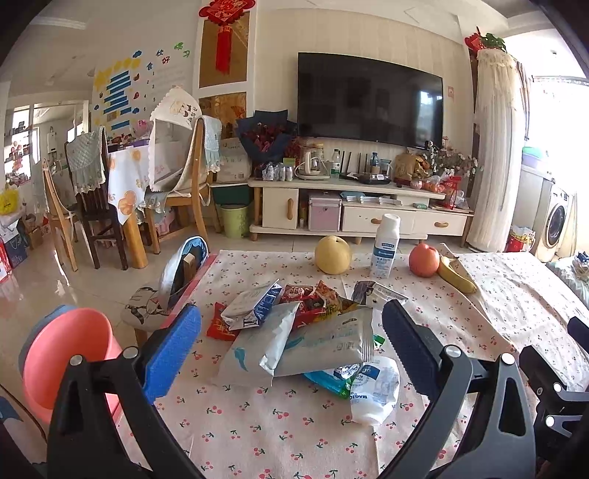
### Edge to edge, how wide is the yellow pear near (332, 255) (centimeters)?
That'd be about 7.9 centimeters.

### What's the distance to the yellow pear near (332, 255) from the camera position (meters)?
0.455 meters.

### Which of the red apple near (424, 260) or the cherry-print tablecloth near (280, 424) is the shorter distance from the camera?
The cherry-print tablecloth is in front.

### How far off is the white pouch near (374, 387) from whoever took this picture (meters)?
0.216 meters.

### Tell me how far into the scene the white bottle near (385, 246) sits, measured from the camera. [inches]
Somewhere near 17.1 inches.

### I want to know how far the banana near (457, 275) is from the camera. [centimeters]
40.5 centimeters from the camera.

